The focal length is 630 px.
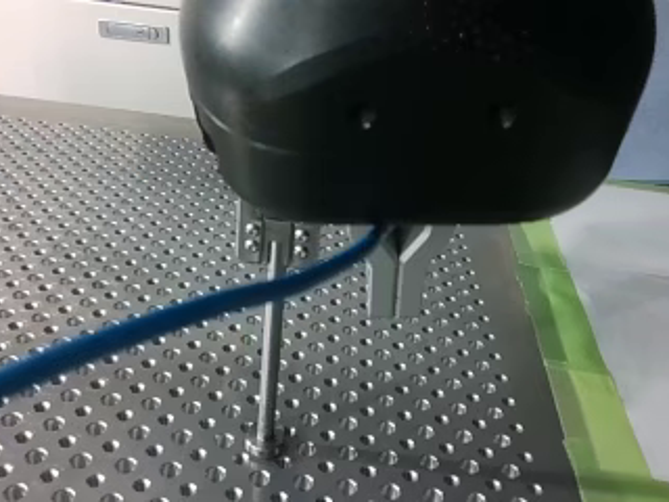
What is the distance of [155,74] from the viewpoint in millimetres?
1137

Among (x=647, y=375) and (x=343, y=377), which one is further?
(x=647, y=375)

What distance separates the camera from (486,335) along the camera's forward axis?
0.408 m

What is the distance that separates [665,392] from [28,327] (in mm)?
376

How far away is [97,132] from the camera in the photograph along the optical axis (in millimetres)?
633

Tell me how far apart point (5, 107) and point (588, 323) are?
0.596m

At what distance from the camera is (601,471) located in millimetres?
314

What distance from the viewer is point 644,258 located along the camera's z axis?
0.541 meters

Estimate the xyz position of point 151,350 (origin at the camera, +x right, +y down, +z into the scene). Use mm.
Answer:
(-102, 56, 357)

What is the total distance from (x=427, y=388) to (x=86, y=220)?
28.6 centimetres

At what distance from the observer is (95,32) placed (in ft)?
3.625

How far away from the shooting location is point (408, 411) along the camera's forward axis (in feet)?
1.103

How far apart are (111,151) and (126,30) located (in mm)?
596

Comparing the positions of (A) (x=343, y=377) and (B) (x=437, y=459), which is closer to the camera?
(B) (x=437, y=459)

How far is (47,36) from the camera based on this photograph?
3.641 ft

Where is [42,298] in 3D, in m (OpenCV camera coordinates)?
(-0.176, 0.029, 0.389)

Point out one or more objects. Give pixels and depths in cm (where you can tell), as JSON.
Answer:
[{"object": "thin post", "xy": [268, 367], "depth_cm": 27.8}, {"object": "cable", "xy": [109, 341]}]

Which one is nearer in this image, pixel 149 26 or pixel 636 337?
pixel 636 337
